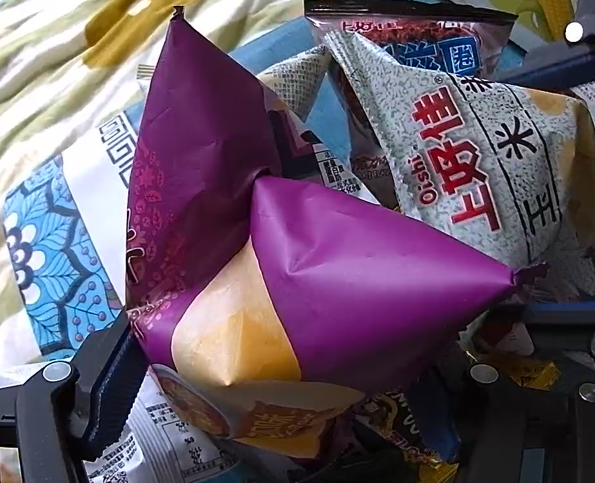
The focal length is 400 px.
**The spot at (x=167, y=181) or the spot at (x=150, y=18): which one is nearer the camera?**
The spot at (x=167, y=181).

**The spot at (x=240, y=187) or the spot at (x=57, y=382): which one is nearer the camera?**
The spot at (x=57, y=382).

**The spot at (x=153, y=397) or the spot at (x=548, y=190): which one is nearer the camera?**
The spot at (x=548, y=190).

**Where along the depth axis is the spot at (x=156, y=232), counting from the camera (metres)?**
Roughly 0.104 m.

